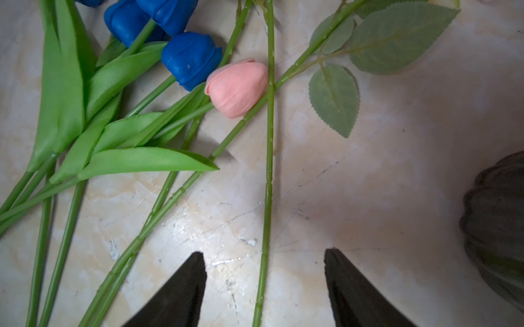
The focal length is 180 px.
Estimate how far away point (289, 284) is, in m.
0.142
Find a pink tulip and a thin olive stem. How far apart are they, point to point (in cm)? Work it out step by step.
Pink tulip: at (235, 84), depth: about 12.3 cm
Thin olive stem: at (270, 17), depth: about 14.1 cm
Offset across the image: about 6.0 cm
Depth offset = 14.1 - 12.3 = 1.8 cm
Straight-line distance = sqrt(offset across the image^2 + depth offset^2) = sqrt(6.0^2 + 1.8^2) = 6.3 cm
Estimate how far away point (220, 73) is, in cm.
12.3
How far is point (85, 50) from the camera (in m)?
0.128
